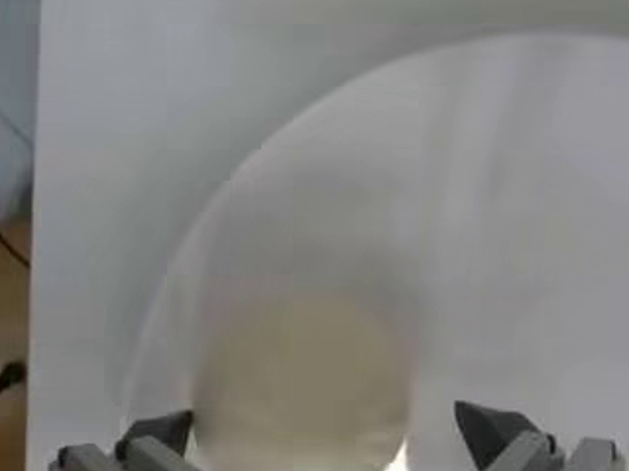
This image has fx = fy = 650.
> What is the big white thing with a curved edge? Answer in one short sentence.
It looks like a round white plate.
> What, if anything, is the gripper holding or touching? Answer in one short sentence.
It isn't clearly gripping anything, but a blurry beige rounded object is between its open fingers, close to the left one.
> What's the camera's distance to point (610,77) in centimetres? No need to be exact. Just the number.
24
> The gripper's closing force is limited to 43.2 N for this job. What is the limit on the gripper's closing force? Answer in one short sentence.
The closing force is limited to 43.2 N.
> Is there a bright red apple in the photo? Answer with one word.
No
